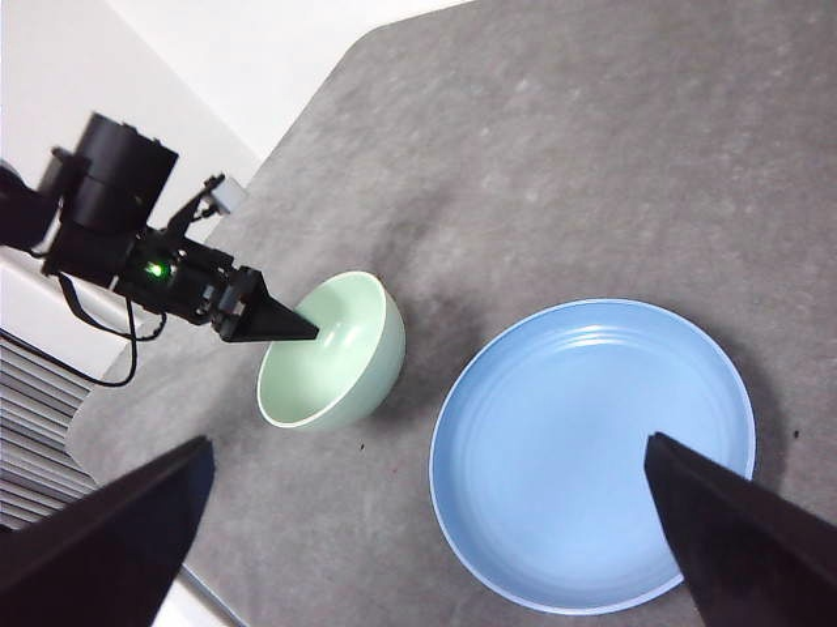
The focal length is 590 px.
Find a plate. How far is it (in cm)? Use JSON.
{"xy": [595, 451], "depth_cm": 36.7}
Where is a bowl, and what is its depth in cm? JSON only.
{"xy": [334, 354], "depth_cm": 51.5}
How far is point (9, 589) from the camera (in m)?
0.071
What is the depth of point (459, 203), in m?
0.588
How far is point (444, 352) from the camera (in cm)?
48.5
